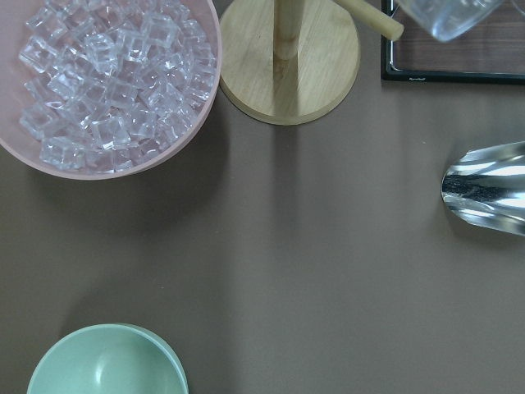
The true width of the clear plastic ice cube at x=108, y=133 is 27 millimetres.
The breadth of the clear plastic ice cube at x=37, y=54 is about 28 millimetres.
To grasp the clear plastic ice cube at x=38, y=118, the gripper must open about 27 millimetres.
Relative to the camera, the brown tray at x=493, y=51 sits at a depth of 385 millimetres.
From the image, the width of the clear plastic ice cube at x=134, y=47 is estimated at 29 millimetres.
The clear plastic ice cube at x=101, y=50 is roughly 27 millimetres across.
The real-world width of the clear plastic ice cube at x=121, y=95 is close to 26 millimetres.
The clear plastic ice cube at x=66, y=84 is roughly 26 millimetres across.
